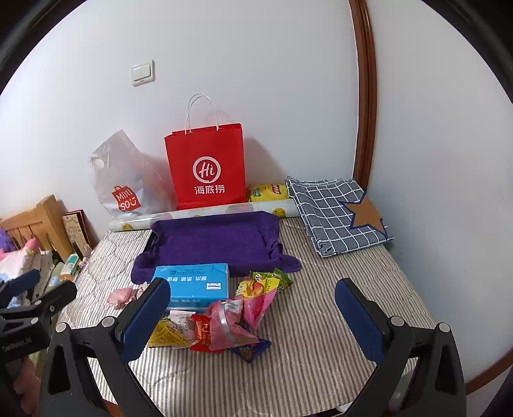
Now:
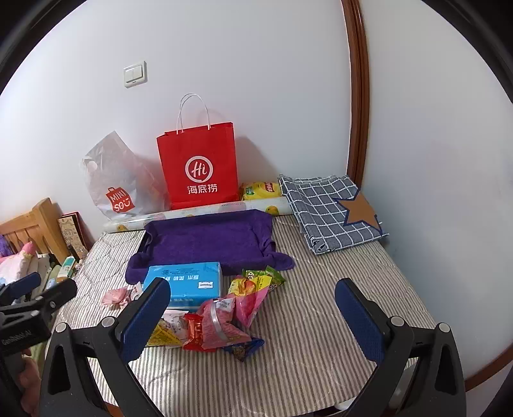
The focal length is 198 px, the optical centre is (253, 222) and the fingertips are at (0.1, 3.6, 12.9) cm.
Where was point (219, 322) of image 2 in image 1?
[227, 324]
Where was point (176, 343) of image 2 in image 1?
[183, 344]
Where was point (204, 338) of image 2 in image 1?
[211, 339]
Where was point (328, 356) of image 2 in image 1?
[333, 358]
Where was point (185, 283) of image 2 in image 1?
[193, 284]
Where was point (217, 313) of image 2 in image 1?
[226, 314]
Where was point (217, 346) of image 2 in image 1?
[224, 347]
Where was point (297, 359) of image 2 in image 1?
[303, 360]
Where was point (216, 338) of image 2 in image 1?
[224, 339]
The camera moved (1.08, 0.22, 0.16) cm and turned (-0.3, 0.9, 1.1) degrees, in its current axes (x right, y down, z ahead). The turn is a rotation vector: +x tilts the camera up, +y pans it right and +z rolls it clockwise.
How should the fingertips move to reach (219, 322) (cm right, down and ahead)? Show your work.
Same point in image 1: (227, 324)
Lens distortion: too large to triangulate
Depth by eye ~ 26.9 cm
Right of the camera ~ -5.0 cm
Down from the camera ~ 15.1 cm
From the fingertips = (right, down, depth) - fingertips = (-5.0, 15.1, 26.9) - (0.1, 3.6, 12.9) = (-5.1, 11.5, 14.0) cm
Between the fingers? no
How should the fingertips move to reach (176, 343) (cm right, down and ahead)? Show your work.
Same point in image 1: (183, 344)
Lens distortion: too large to triangulate
Depth by eye ~ 27.0 cm
Right of the camera ~ -12.8 cm
Down from the camera ~ 20.3 cm
From the fingertips = (right, down, depth) - fingertips = (-12.8, 20.3, 27.0) - (0.1, 3.6, 12.9) = (-12.9, 16.7, 14.1) cm
Between the fingers? no
